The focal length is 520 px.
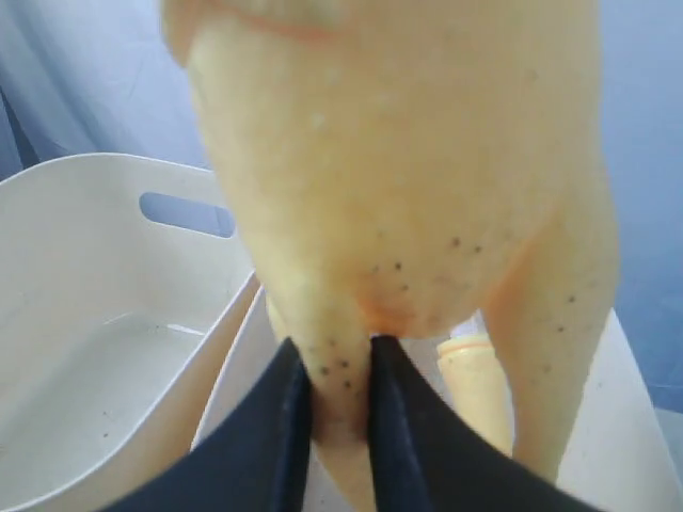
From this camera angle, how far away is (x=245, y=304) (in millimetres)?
264

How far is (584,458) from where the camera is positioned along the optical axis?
24.6 centimetres

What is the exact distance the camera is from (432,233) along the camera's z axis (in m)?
0.09

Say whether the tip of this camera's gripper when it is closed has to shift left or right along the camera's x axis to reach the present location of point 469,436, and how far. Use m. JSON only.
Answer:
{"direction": "right", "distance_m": 0.019}

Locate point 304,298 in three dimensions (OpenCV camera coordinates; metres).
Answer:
(-0.006, 0.011, 0.090)

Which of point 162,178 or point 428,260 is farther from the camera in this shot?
point 162,178

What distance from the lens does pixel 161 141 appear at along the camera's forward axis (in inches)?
26.11

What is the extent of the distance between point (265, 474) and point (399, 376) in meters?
0.04

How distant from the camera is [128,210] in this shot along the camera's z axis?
1.329ft

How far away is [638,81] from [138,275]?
42.5 cm

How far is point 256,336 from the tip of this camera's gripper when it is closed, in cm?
15.3

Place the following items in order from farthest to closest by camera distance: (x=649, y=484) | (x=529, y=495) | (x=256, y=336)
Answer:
(x=256, y=336), (x=649, y=484), (x=529, y=495)

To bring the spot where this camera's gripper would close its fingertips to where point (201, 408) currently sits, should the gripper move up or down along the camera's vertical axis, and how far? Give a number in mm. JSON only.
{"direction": "down", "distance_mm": 42}

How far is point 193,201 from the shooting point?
1.255 ft

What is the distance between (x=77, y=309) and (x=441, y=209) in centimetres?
38.8

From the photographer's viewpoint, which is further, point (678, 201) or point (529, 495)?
point (678, 201)

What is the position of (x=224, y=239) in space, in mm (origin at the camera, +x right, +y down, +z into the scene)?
(-83, 5, 380)

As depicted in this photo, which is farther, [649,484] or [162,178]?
[162,178]

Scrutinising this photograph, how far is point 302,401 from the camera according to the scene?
0.303ft

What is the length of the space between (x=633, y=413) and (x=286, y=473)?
8.14 inches

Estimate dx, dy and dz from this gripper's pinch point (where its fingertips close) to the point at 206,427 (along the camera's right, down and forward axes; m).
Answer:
(-0.052, 0.045, 0.089)

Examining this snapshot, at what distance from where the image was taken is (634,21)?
395 millimetres

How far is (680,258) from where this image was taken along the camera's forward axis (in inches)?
18.85

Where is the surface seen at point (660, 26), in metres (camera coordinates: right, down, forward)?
(0.236, -0.153, 0.391)

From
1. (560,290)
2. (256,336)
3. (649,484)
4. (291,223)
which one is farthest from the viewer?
(256,336)

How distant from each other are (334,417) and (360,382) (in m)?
0.01

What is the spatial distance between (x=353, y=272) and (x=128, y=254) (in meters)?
0.37
